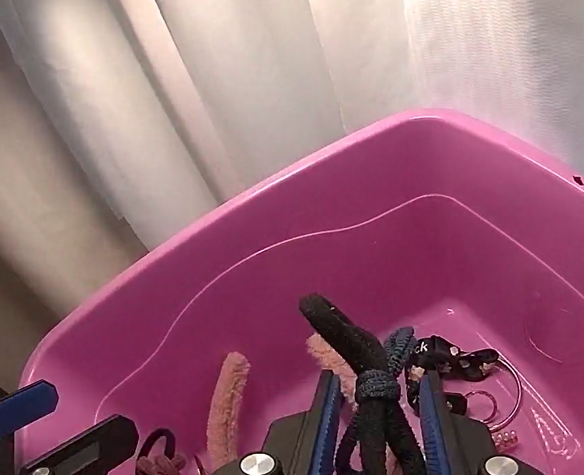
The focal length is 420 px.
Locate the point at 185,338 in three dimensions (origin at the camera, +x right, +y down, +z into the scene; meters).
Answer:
(-0.081, 0.072, 0.299)

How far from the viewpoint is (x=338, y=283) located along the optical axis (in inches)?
12.79

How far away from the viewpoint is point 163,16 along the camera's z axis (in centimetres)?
34.8

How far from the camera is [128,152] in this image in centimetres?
38.0

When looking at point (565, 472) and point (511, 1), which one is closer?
point (511, 1)

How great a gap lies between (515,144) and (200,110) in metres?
0.304

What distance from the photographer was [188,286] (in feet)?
0.925

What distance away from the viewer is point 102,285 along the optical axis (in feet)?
1.622

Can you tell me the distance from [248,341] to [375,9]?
0.949 feet

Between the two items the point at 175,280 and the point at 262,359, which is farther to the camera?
the point at 262,359

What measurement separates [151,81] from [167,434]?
331 millimetres

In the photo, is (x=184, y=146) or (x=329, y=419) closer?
(x=329, y=419)

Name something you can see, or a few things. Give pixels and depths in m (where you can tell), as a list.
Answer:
- pink tub (512, 150): 0.211 m
- mauve knotted hair tie (157, 462)

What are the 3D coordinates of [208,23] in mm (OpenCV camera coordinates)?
(-87, -201, 355)

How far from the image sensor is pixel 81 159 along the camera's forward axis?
0.432 m

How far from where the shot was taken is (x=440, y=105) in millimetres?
272

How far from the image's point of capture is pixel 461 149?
0.254 meters

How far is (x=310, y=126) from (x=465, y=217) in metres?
0.231
